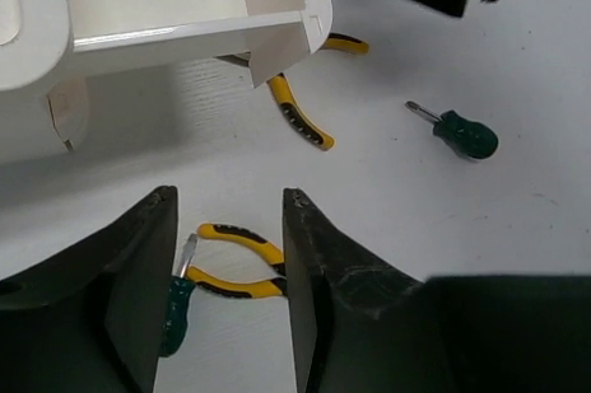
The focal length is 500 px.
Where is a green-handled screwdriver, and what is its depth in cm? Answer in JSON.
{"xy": [181, 289], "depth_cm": 39.1}
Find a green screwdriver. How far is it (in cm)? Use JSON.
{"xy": [469, 137], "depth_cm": 48.2}
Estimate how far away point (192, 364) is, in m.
0.411
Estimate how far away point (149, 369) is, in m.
0.112
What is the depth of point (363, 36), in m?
0.490
